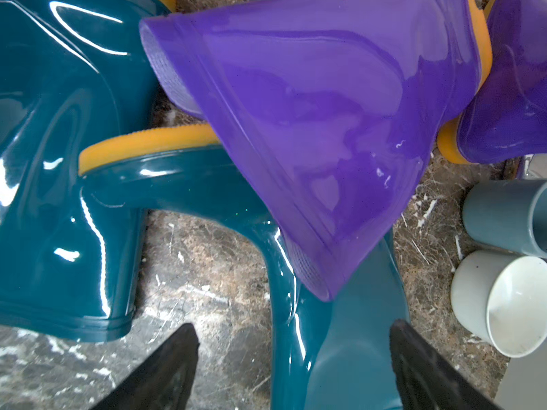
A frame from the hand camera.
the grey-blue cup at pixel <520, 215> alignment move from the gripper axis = 22.5 cm to the right, 2.4 cm down
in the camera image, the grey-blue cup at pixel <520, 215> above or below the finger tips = above
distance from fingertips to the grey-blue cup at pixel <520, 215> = 26.5 cm
